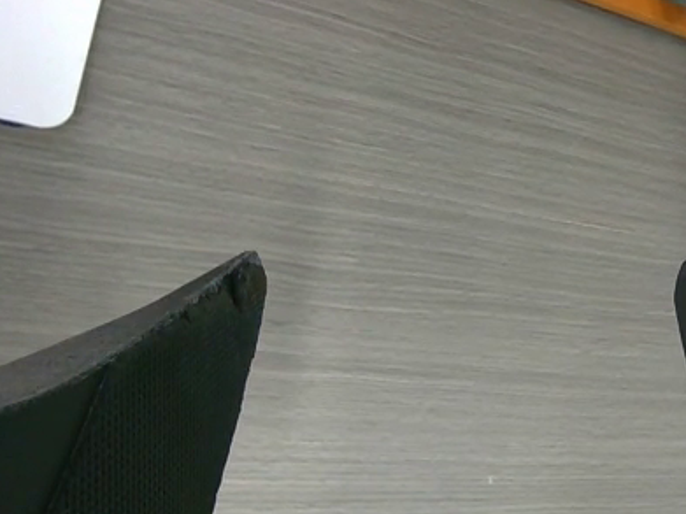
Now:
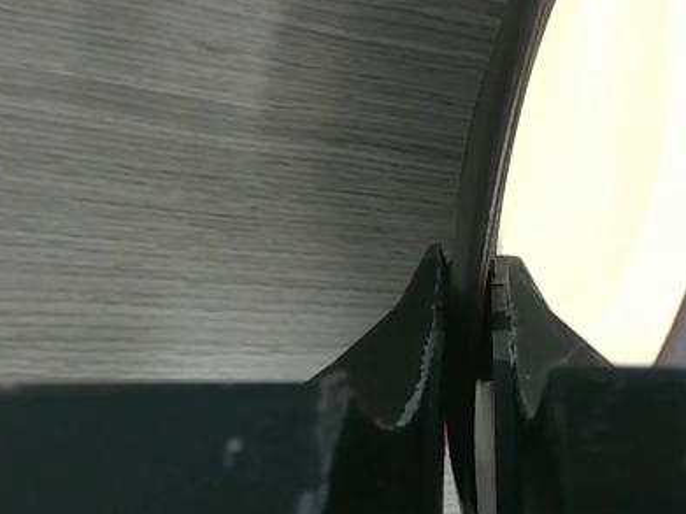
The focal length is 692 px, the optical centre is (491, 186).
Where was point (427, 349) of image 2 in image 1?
on the gripper
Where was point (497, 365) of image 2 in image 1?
on the gripper
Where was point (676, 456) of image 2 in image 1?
on the gripper
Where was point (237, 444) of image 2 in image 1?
on the gripper
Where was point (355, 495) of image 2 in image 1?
on the gripper
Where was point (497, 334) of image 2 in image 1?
on the gripper
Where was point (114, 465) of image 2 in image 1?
on the gripper
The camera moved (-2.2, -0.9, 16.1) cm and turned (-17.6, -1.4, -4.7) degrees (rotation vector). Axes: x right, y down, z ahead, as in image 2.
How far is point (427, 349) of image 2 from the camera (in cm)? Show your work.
Match in image 1: it moves with the camera, so can't triangulate
Estimated depth ≈ 9.3 cm
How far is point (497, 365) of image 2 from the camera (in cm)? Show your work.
Match in image 1: it moves with the camera, so can't triangulate
Estimated depth ≈ 9.0 cm
